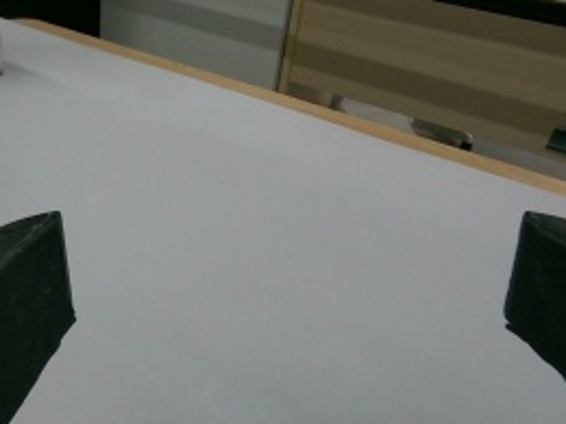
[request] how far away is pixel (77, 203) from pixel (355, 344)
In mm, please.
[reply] I'd say 171 mm.
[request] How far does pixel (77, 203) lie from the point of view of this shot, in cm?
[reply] Its depth is about 26.3 cm.
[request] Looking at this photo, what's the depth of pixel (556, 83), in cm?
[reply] Close to 124.8 cm.
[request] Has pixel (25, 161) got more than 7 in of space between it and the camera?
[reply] yes
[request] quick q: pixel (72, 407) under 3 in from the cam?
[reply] no
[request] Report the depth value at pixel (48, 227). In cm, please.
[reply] 8.1 cm.
